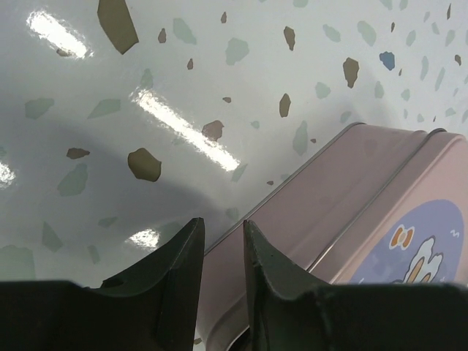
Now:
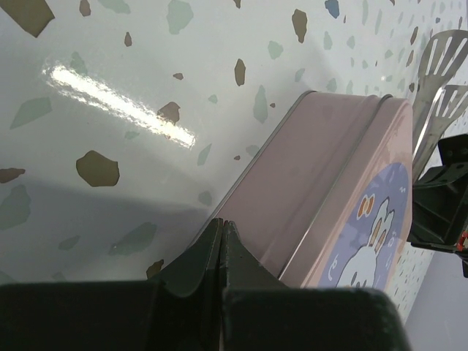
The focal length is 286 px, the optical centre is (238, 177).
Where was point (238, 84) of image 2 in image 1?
[281, 115]
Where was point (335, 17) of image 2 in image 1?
[389, 69]
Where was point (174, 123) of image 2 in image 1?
[216, 139]
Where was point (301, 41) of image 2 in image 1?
[350, 86]
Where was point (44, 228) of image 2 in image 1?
[91, 203]
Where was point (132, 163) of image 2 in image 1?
[173, 166]
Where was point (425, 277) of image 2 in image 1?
out of view
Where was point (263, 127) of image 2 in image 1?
[300, 159]
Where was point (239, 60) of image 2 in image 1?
[285, 94]
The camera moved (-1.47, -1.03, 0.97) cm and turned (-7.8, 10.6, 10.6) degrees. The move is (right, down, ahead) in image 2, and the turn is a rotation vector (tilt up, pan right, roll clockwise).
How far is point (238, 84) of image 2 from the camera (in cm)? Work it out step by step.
Same point in image 1: (281, 115)
Lens distortion: small
With the camera's turn undone = (281, 115) rotated by (7.8, -10.6, -10.6) degrees = (212, 71)
Disparity in x = 212 - 238 = -26 px
Pixels from centre = 212 - 238 = -26 px
Depth = (focal length × move right - pixels from centre × move ahead) / disparity = (286 × (-1.47) - (-26) × 0.97) / (-26) = (-420.42 - (-25.22)) / (-26) = -395.2 / (-26) = 15.2 cm
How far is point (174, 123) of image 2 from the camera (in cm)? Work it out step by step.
Same point in image 1: (216, 139)
Lens distortion: small
With the camera's turn undone = (216, 139) rotated by (7.8, -10.6, -10.6) degrees = (149, 107)
Disparity in x = 149 - 174 = -25 px
Pixels from centre = 149 - 238 = -89 px
Depth = (focal length × move right - pixels from centre × move ahead) / disparity = (286 × (-1.47) - (-89) × 0.97) / (-25) = (-420.42 - (-86.33)) / (-25) = -334.09 / (-25) = 13.4 cm
